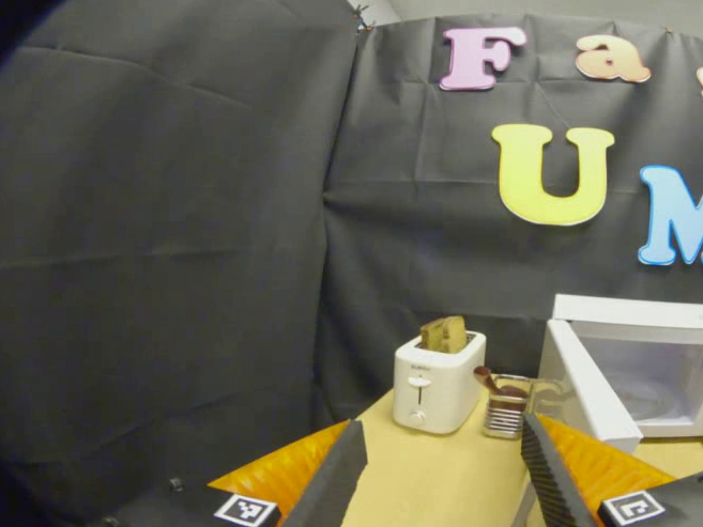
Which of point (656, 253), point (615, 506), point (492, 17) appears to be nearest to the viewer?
point (615, 506)

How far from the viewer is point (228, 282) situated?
0.747 metres

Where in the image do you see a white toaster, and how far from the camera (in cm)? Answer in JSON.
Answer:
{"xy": [438, 382], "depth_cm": 52.8}

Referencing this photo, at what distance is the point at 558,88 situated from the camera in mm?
789

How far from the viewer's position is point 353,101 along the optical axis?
1033 mm

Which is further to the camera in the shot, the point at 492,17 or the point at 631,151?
the point at 492,17

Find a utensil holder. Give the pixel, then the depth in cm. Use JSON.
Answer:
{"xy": [507, 405], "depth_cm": 51.2}

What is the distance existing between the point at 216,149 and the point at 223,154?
2.2 cm

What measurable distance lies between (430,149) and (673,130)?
30.55 inches

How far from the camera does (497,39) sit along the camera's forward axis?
0.883 m

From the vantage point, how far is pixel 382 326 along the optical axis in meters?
0.995

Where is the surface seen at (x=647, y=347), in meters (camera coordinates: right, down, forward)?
(0.520, 0.178, 0.424)

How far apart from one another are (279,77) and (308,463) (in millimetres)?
972

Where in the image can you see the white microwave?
(668, 366)

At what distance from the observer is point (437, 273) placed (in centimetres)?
93.3

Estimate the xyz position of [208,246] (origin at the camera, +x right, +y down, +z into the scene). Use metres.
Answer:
(-0.318, -0.043, 0.704)

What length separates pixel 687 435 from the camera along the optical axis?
301mm

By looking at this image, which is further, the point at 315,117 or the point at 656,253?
the point at 315,117

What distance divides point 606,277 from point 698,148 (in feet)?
1.893

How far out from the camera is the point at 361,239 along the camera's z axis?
3.331 feet
